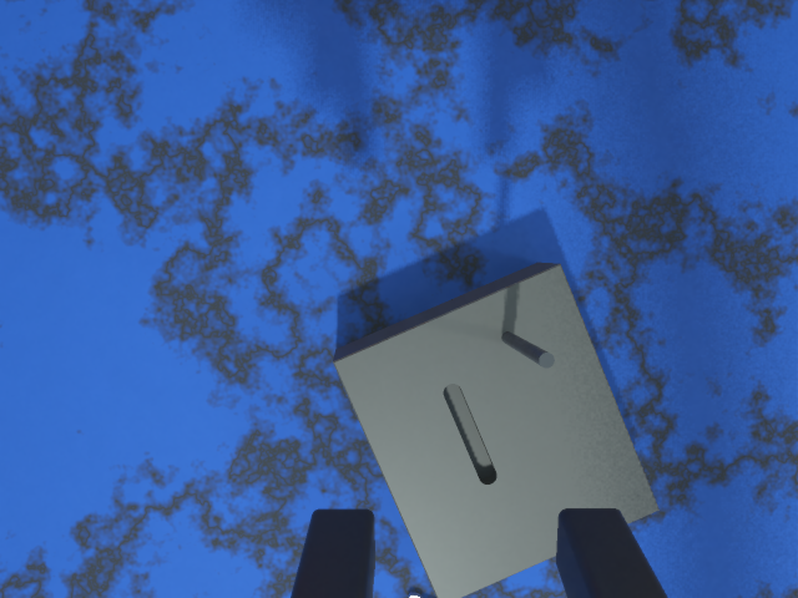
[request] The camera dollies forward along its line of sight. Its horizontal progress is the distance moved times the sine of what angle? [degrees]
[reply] 5
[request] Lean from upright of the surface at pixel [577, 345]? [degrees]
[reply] 90
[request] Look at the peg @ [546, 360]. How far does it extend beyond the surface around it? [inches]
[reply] 1.9
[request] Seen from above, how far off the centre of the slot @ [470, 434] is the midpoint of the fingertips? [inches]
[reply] 0.8
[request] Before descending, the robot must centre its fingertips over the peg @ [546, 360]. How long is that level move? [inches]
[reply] 1.6
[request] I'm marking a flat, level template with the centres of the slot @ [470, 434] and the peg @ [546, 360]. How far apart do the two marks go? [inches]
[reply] 1.4
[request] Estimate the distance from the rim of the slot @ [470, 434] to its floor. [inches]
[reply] 0.3
